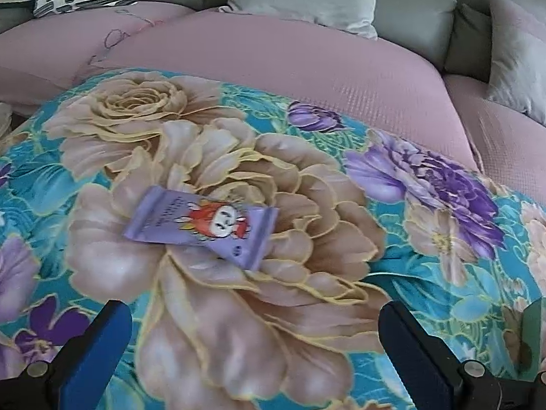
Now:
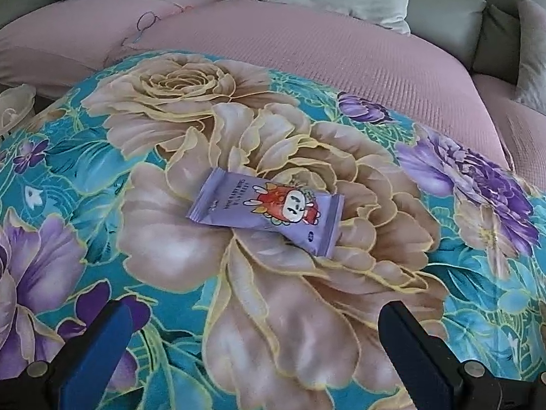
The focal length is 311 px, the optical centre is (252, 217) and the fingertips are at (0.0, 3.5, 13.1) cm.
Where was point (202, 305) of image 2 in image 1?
[136, 317]
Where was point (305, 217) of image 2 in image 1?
[234, 232]
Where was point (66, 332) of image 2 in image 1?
[21, 342]
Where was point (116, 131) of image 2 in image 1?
[69, 153]
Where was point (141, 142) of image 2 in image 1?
[91, 163]
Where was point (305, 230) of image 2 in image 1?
[232, 244]
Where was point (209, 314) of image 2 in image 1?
[143, 325]
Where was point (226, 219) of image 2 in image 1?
[158, 236]
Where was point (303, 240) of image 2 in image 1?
[229, 254]
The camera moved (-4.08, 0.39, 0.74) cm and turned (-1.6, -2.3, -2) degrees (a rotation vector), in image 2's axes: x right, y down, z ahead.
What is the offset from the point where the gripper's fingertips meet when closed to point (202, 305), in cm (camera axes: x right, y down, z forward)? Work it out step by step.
Match in image 1: (136, 317)
Lens distortion: too large to triangulate
Depth ≈ 19.0 cm
Right of the camera ≈ -3.2 cm
Down from the camera ≈ 5.6 cm
From the fingertips = (right, down, depth) - fingertips = (-3.2, 5.6, 19.0) - (0.0, 3.5, 13.1) = (-3.2, 2.1, 5.9) cm
Between the fingers? no
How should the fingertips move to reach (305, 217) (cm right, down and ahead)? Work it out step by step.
Match in image 1: (234, 232)
Lens distortion: small
Without the rotation = (234, 232) rotated by (1.6, 2.3, 2) degrees = (246, 223)
Shift in x = 246 - 305 = -59 px
Pixels from centre = 246 - 252 = -6 px
Depth = (focal length × move right - pixels from centre × move ahead) / shift = (311 × (-4.08) - (-6) × 0.74) / (-59) = (-1268.88 - (-4.44)) / (-59) = -1264.44 / (-59) = 21.4 cm
Right of the camera = (x - centre x) × depth / focal length = (305 - 252) × 21.4 / 311 = 3.6 cm
Down from the camera = (y - centre y) × depth / focal length = (217 - 217) × 21.4 / 311 = 0.0 cm
From the fingertips = (right, down, depth) - fingertips = (3.6, 0.0, 21.4) - (0.0, 3.5, 13.1) = (3.6, -3.5, 8.3) cm
Between the fingers? no
